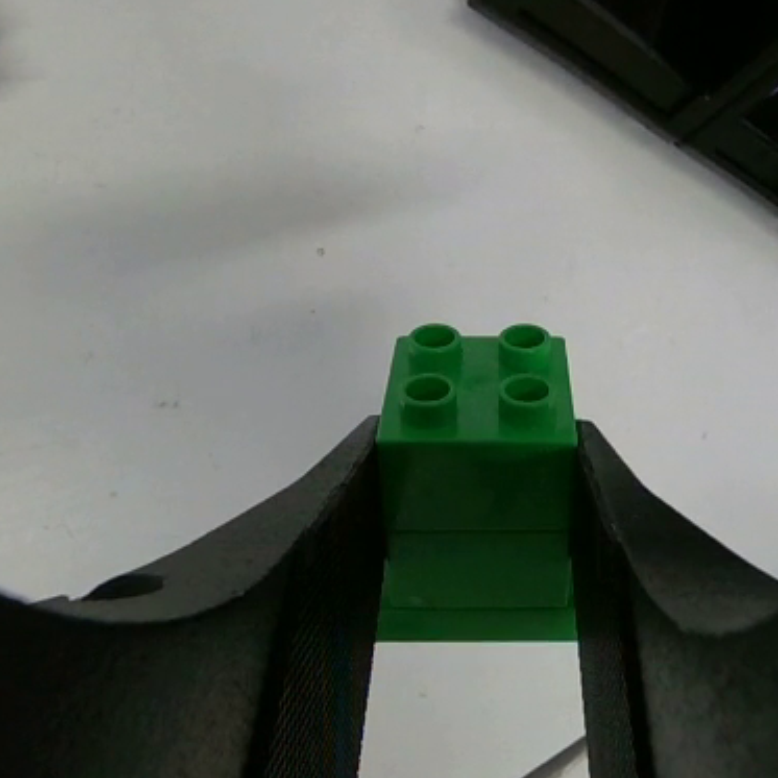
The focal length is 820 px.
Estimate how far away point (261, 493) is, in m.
0.31
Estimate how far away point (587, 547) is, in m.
0.11
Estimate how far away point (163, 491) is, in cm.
28.7
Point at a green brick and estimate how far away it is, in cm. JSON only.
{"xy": [495, 570], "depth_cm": 14.0}
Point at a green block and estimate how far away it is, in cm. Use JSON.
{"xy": [476, 434], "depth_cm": 12.9}
